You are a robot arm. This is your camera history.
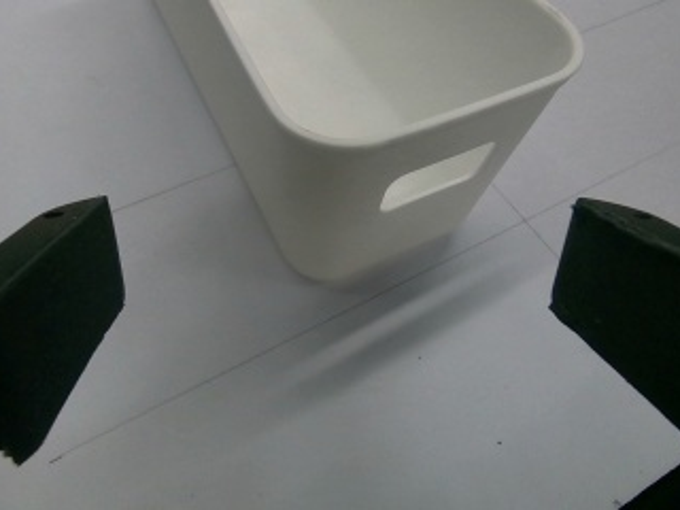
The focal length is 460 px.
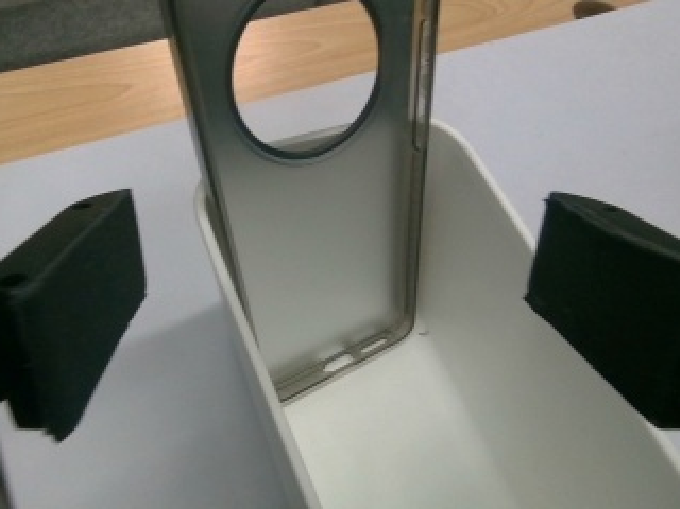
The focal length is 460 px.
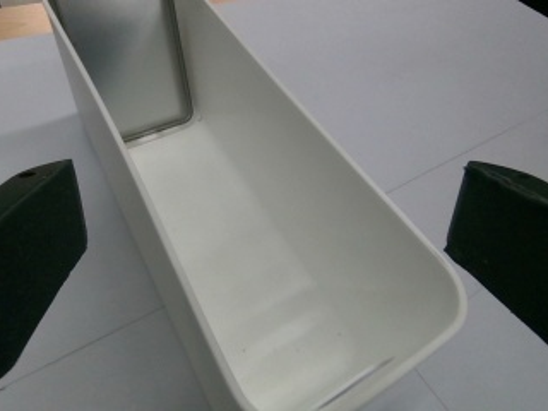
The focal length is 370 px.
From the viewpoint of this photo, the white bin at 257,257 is 9.4 inches away.
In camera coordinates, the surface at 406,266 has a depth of 6.5 inches.
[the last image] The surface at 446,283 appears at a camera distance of 5.9 inches.
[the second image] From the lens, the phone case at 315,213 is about 6.4 inches away.
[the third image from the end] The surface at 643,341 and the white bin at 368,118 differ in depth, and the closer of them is the surface at 643,341.
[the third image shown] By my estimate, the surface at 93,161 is 10.3 inches from the camera.
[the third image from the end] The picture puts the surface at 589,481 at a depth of 6.7 inches.
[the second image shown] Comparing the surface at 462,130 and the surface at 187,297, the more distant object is the surface at 462,130.
